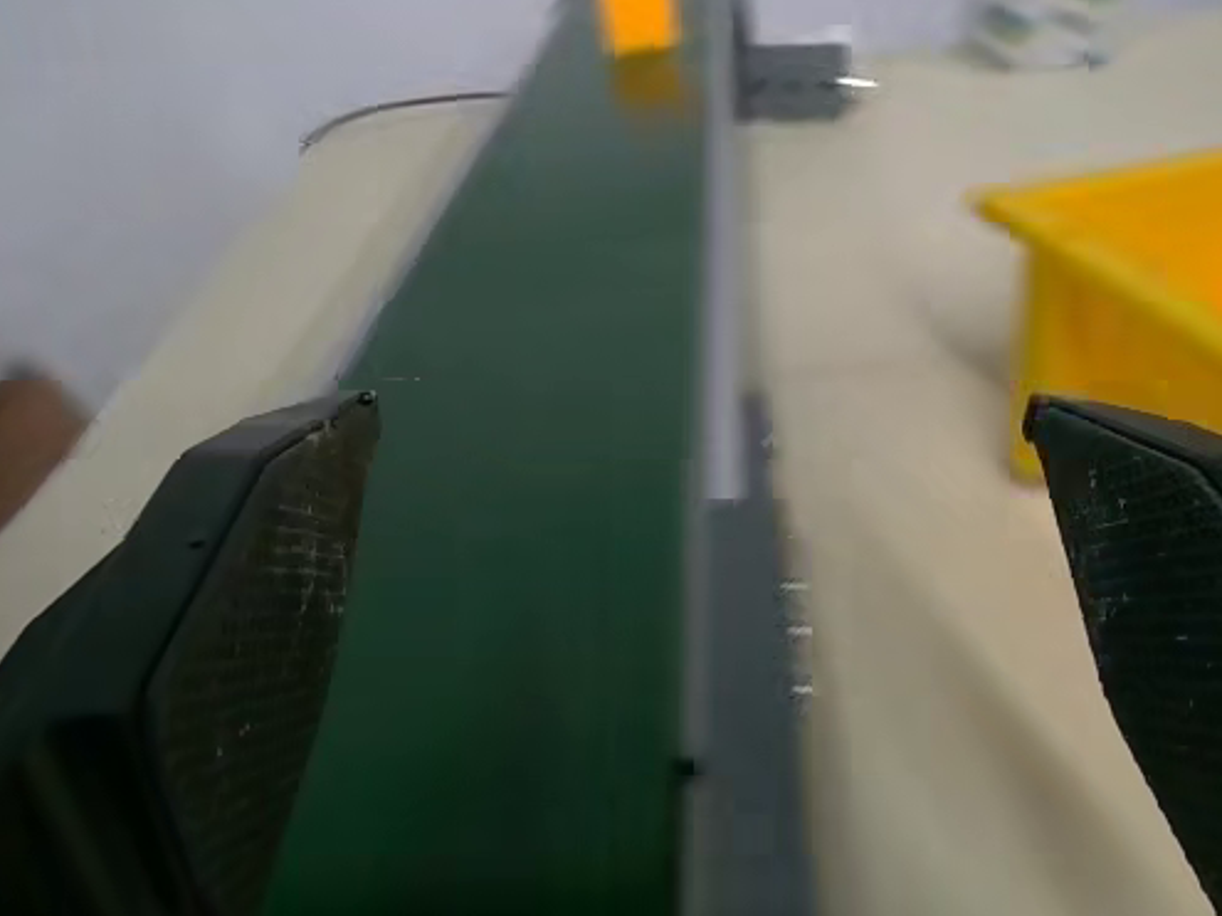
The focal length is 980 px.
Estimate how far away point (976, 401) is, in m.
0.304
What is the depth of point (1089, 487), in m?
0.092
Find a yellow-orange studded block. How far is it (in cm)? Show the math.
Pixel: (640, 8)
Edge pixels: (598, 14), (676, 4)
Apparent span = √((676 − 598)² + (14 − 4)²) = 79 px
Actual span ≈ 3.8 cm
Distance = focal length × actual span / apparent span = 980 × 3.8 / 79 = 47.1 cm
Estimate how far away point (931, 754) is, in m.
0.199
